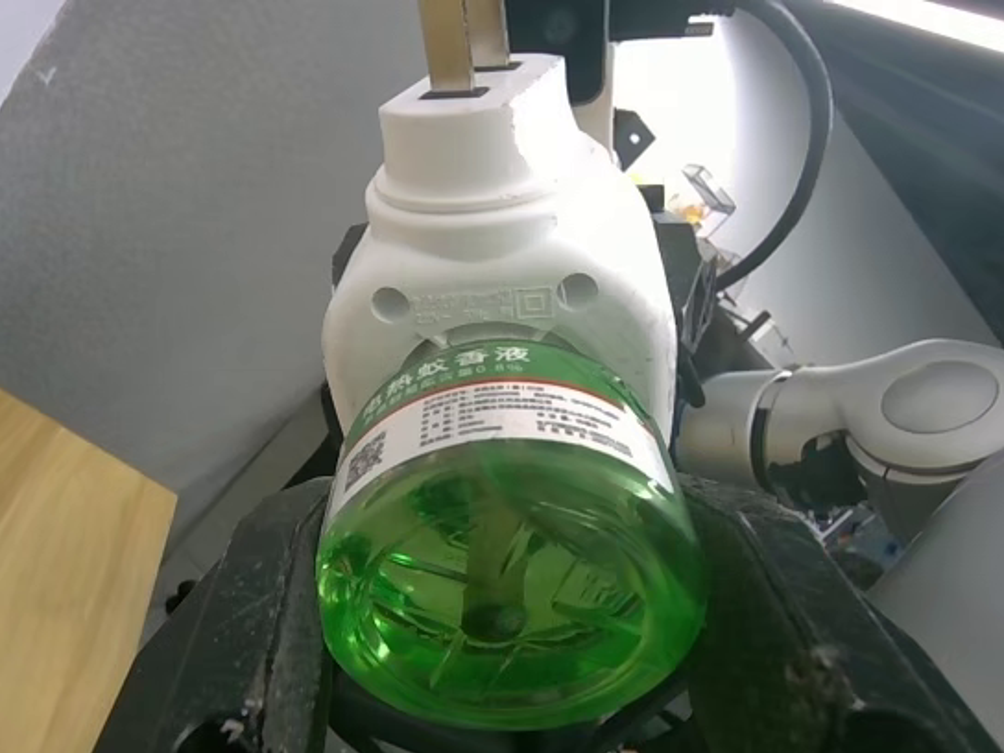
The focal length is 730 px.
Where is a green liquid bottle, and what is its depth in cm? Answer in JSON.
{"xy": [510, 558], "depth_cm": 7.7}
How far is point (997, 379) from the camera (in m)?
0.260
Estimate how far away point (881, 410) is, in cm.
28.6
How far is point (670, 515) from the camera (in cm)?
7.3
